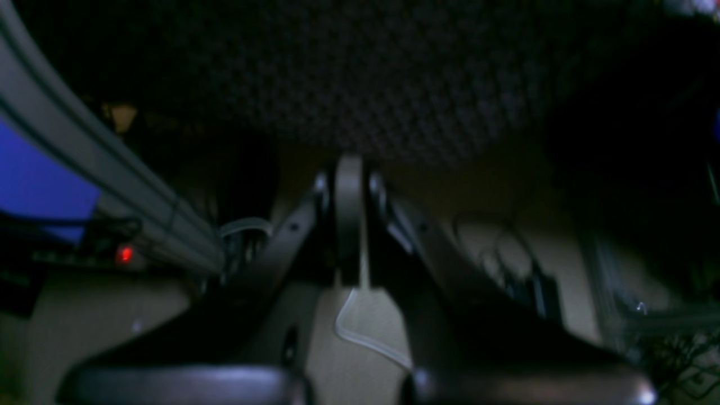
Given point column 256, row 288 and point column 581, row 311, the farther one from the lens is point column 581, row 311.
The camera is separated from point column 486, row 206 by 31.5 centimeters.
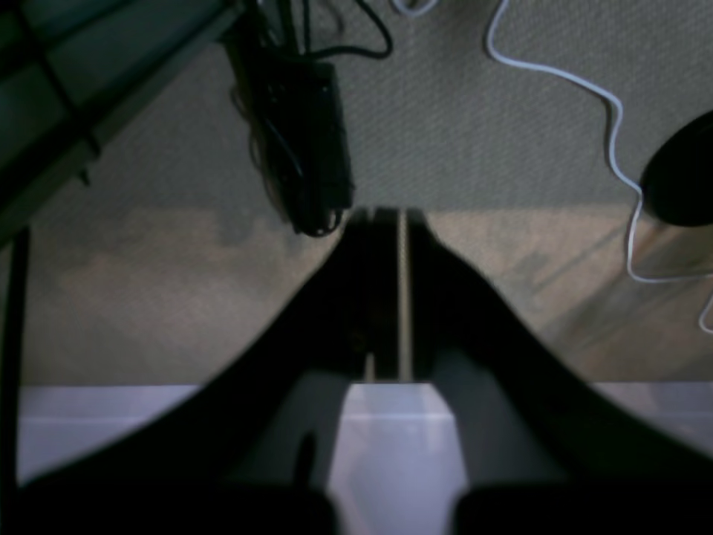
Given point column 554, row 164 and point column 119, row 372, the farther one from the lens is point column 119, row 372.
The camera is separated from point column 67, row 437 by 105.1 centimeters.
